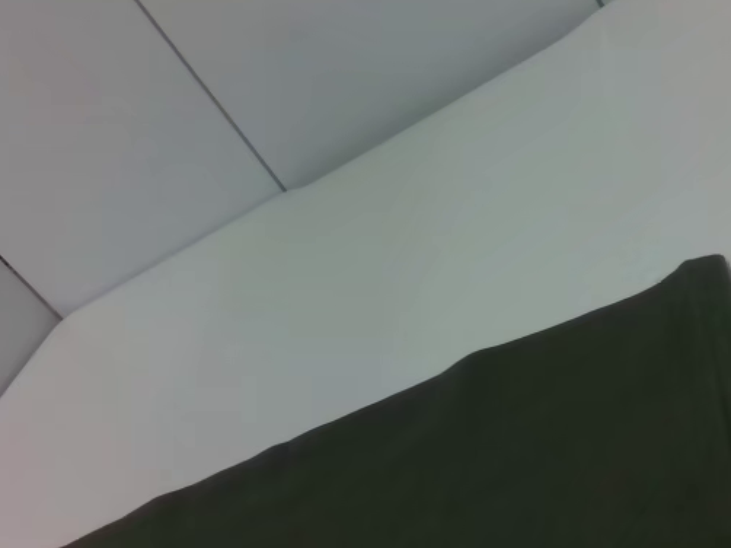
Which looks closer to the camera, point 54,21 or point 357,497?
point 357,497

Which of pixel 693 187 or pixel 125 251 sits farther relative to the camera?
pixel 125 251

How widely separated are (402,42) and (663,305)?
1.709 feet

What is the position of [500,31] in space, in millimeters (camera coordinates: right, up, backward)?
(131, 236, -855)

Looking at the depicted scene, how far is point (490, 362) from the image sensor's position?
48.6 cm

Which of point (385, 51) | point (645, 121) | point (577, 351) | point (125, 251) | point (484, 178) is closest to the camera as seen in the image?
point (577, 351)

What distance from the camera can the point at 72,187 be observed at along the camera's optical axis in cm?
105.0

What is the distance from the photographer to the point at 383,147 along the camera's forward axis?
3.028 feet

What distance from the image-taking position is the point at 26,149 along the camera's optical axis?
102.8 centimetres

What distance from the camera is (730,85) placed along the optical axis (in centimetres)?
56.5

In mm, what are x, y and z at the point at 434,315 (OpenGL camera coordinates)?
(45, -27, -567)

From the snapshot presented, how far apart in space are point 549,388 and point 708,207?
137 millimetres

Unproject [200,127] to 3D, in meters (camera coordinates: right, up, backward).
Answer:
(-0.180, 0.160, -0.968)

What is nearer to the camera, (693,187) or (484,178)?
(693,187)

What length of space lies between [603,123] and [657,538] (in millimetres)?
382

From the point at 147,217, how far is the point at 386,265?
0.473 meters

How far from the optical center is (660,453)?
35.7 centimetres

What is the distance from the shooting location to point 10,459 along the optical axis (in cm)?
87.9

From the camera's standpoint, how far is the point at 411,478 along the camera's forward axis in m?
0.448

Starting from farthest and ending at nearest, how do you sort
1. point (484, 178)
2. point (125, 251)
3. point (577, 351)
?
point (125, 251)
point (484, 178)
point (577, 351)

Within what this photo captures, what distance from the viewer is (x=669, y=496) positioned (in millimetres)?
337

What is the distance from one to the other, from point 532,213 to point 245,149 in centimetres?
46.3
